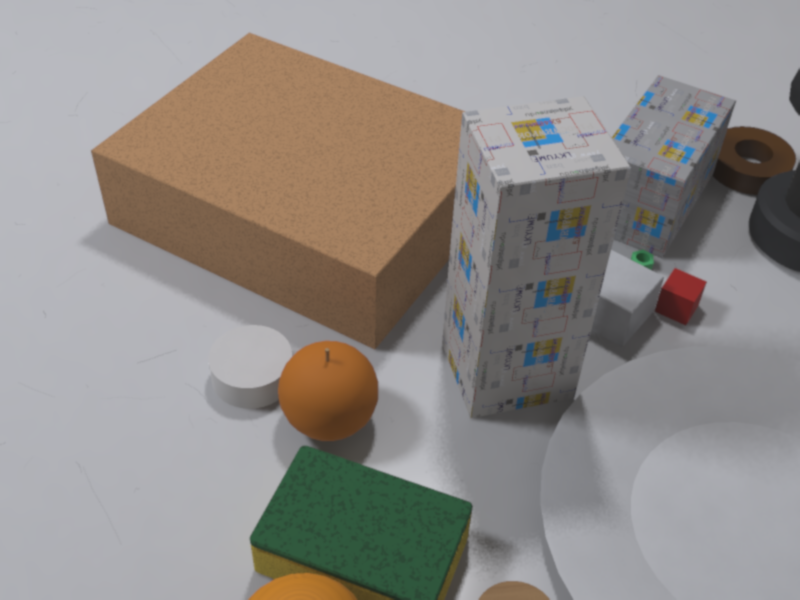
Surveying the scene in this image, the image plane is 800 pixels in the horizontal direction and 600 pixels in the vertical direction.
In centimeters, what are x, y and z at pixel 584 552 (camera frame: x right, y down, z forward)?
(10.7, 14.7, 58.3)

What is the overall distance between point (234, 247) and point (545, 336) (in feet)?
0.773

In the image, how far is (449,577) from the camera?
565 millimetres

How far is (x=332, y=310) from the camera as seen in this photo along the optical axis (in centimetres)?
69.9

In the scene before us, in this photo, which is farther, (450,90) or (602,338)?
(450,90)

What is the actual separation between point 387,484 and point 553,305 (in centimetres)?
14.5

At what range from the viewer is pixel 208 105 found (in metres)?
0.774

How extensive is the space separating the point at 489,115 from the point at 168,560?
1.040 ft

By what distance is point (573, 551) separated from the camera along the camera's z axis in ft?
1.910

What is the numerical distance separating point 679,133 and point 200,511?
44.6cm

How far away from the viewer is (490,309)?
0.589m

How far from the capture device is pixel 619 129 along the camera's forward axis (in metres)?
0.762

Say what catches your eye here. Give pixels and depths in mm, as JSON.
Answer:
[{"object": "nut", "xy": [644, 258], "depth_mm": 771}]

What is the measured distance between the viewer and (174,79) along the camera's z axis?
0.925 m

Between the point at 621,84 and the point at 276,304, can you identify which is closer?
the point at 276,304

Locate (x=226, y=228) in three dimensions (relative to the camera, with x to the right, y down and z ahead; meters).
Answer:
(-0.122, -0.050, 0.704)

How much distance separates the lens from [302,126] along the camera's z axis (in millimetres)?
759
